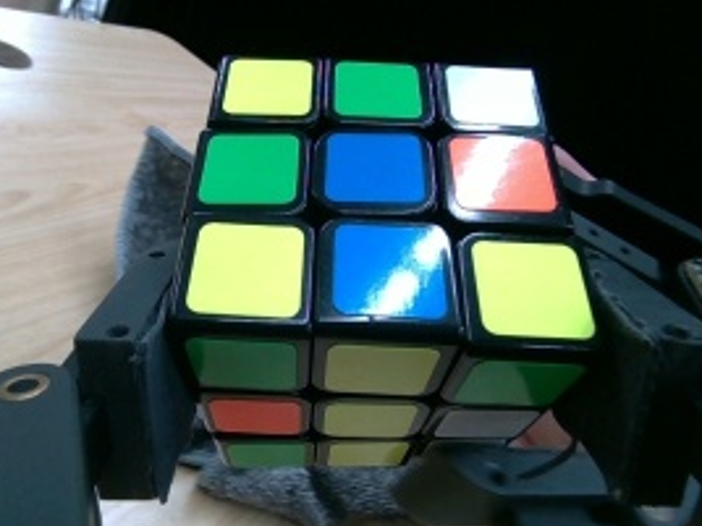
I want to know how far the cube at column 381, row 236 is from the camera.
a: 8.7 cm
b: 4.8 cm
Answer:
a
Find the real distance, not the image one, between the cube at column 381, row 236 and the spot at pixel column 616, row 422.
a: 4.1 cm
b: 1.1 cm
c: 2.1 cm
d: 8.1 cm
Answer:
a
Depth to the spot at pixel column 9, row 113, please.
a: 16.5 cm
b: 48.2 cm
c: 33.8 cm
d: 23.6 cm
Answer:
c
